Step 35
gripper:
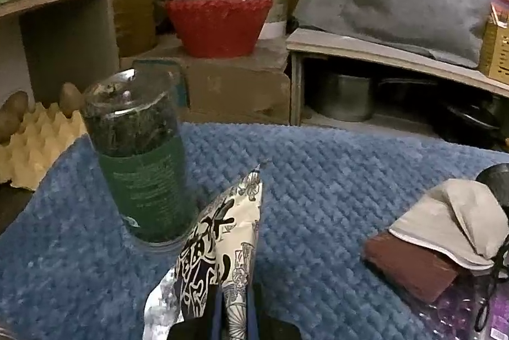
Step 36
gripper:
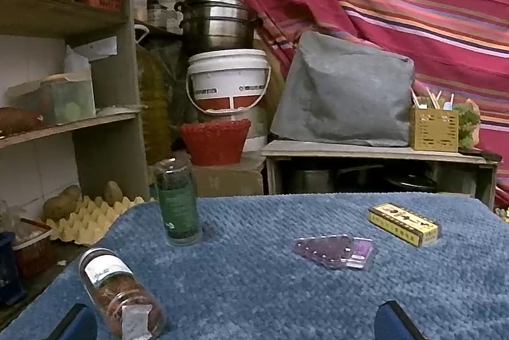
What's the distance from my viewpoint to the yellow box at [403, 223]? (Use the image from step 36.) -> 47.7 centimeters
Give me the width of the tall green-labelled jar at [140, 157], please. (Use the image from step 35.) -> 5.2 centimeters
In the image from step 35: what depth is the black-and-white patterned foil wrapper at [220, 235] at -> 12.7 centimeters
